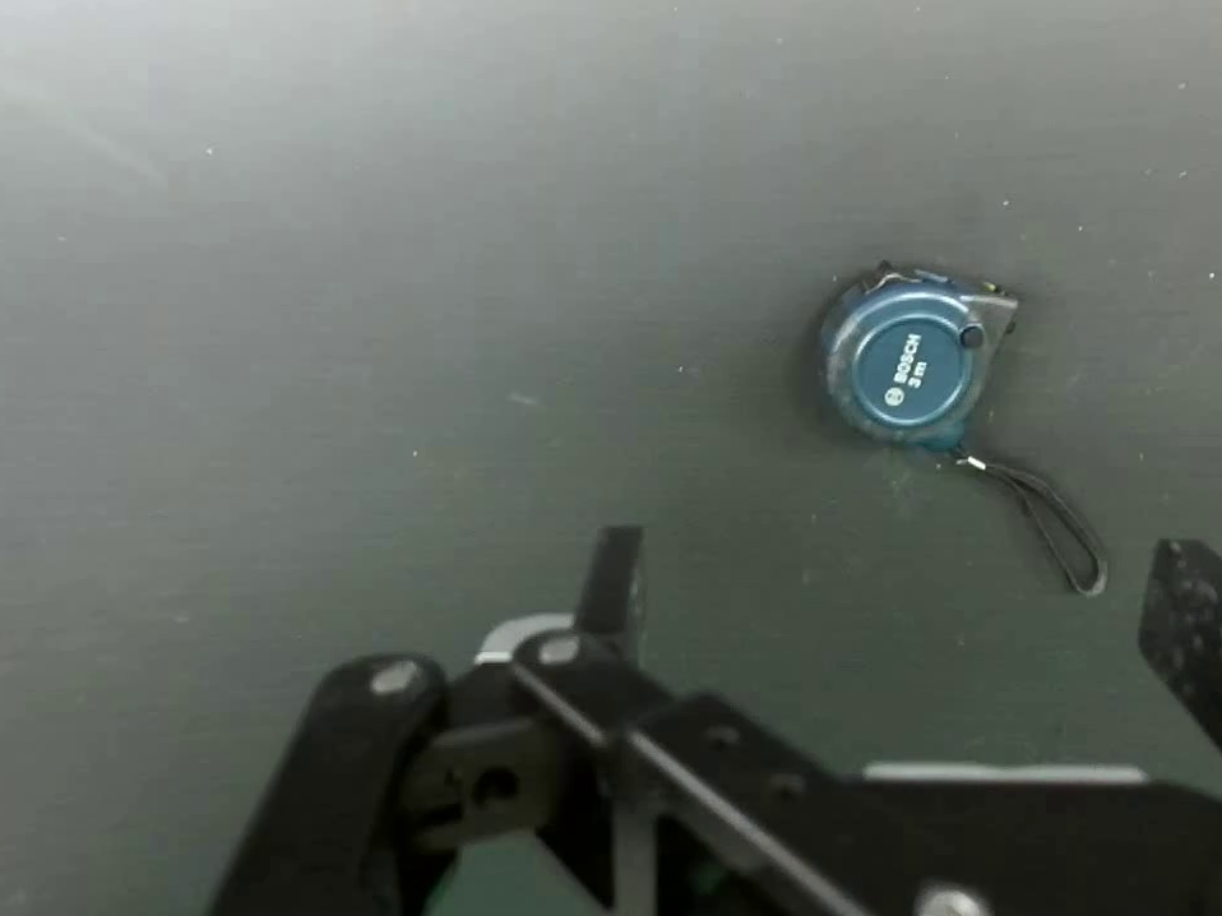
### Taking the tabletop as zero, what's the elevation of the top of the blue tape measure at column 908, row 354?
35 millimetres

